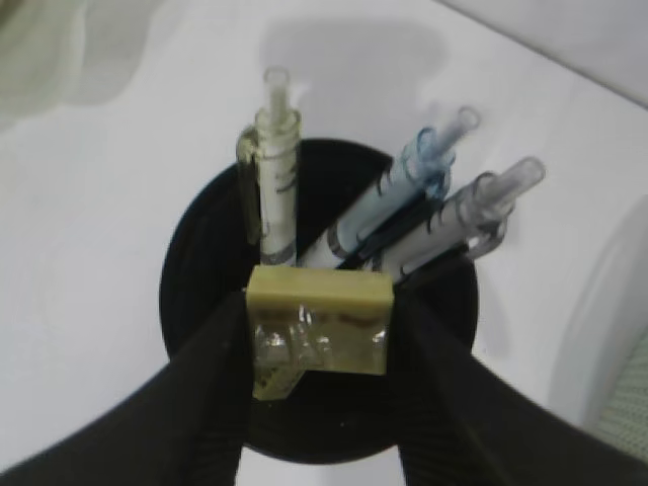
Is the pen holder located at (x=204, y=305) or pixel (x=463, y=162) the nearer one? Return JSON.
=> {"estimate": "pen holder located at (x=204, y=305)"}
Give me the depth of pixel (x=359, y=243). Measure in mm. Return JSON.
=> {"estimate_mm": 137}
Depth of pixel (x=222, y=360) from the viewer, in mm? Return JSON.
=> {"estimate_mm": 88}
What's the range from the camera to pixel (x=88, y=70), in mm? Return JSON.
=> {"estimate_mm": 227}
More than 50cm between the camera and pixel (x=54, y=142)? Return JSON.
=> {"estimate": false}
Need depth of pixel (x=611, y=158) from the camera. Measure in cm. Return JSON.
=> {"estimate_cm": 23.0}
